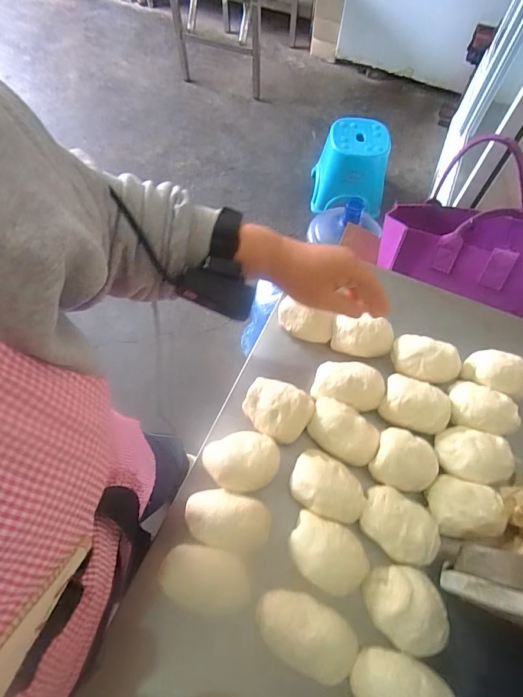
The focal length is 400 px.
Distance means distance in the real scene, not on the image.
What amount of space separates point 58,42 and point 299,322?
265.8 centimetres

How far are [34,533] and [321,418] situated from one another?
12.12 inches

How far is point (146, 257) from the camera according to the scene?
35.1 centimetres

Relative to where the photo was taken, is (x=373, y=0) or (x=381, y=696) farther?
(x=373, y=0)

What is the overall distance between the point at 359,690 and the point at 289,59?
9.397ft

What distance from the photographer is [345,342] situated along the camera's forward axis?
48.7 centimetres

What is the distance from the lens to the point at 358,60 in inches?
86.40

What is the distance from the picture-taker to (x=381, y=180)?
1.623m

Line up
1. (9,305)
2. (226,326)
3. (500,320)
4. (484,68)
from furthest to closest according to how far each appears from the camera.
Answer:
(484,68) → (226,326) → (500,320) → (9,305)

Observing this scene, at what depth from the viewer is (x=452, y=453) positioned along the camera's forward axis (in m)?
0.437

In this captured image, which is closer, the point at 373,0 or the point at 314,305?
the point at 314,305

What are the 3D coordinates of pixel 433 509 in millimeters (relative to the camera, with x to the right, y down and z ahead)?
(176, 163, 406)

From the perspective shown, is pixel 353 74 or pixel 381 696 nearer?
pixel 381 696

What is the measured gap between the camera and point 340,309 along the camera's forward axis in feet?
1.320

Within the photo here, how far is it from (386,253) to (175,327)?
36.00 inches

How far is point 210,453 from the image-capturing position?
428 mm

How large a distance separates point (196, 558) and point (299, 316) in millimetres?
288

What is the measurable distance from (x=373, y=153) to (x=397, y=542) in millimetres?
1522

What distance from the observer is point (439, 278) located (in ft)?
2.114

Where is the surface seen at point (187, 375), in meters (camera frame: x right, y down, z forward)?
(-0.261, 0.093, 1.406)

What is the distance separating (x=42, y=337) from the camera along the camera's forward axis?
180 millimetres

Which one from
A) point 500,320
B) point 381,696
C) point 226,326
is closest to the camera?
point 381,696

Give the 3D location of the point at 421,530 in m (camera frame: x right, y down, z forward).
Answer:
(0.155, 0.176, 0.388)
